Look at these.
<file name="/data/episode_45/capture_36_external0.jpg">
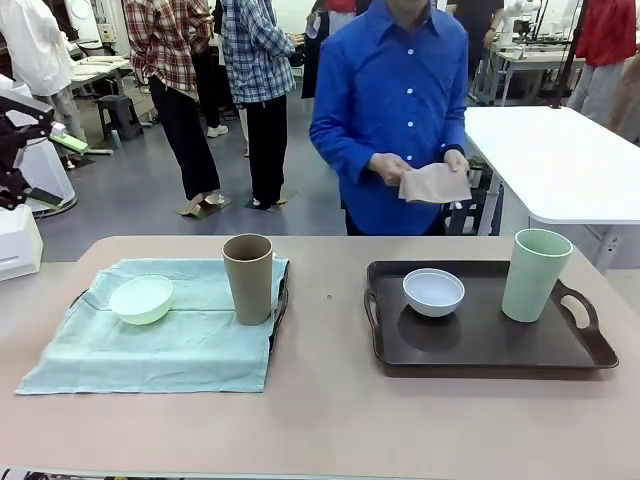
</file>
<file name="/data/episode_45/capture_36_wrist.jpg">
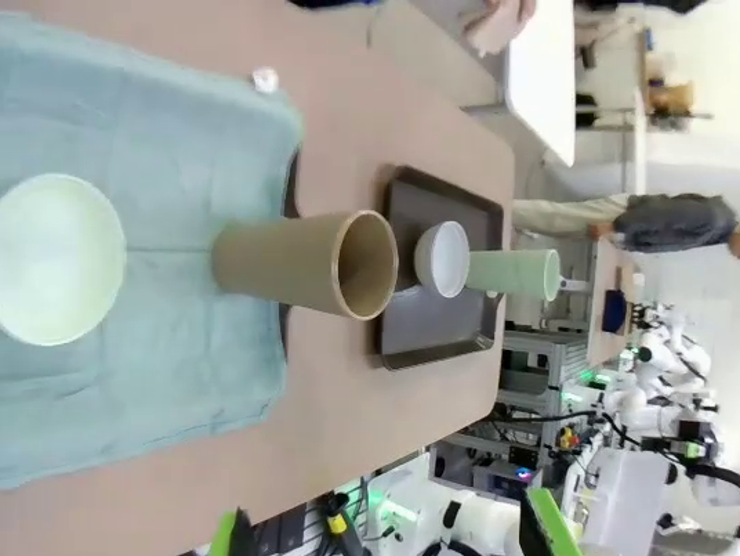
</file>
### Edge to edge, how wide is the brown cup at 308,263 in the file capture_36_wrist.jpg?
7.2 cm

